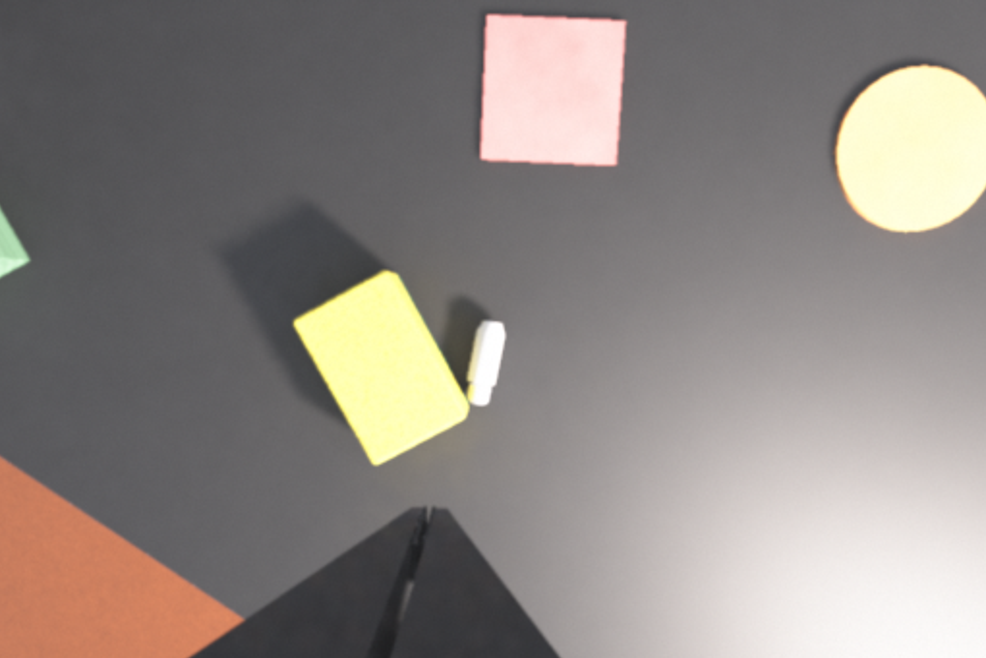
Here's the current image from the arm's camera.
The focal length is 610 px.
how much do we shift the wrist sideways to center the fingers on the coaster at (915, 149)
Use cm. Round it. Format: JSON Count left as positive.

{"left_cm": -29}

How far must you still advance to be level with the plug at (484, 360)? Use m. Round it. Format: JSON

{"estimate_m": 0.24}

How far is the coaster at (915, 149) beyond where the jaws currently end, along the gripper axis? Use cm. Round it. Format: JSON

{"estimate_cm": 25}

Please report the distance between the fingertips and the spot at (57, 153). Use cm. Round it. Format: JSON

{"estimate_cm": 41}

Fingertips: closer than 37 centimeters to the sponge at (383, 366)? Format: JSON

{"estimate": true}

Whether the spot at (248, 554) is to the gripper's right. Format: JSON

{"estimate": false}

